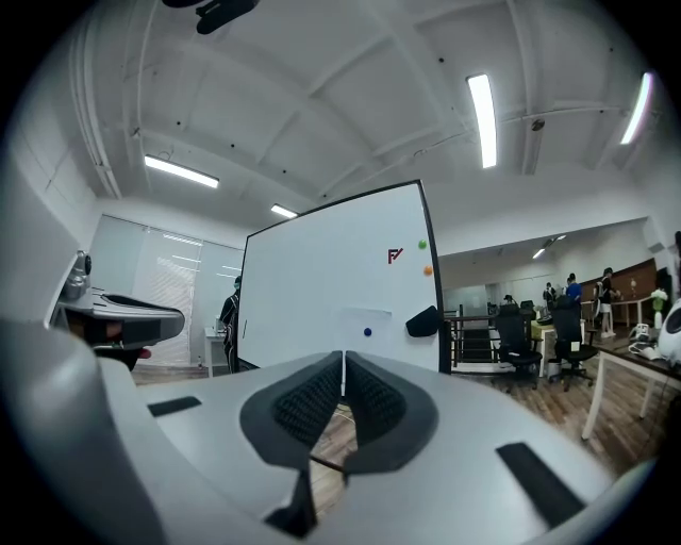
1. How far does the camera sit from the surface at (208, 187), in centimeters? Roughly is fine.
Roughly 282 cm from the viewpoint.
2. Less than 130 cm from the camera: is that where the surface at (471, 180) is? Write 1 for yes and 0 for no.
0
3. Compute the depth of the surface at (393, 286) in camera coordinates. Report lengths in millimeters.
About 589 mm from the camera.
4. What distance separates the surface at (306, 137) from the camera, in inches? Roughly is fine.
Its depth is about 88 in.
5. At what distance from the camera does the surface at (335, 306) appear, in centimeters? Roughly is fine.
Maybe 68 cm.
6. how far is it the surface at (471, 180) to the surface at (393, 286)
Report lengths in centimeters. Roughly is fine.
Somewhere around 414 cm.
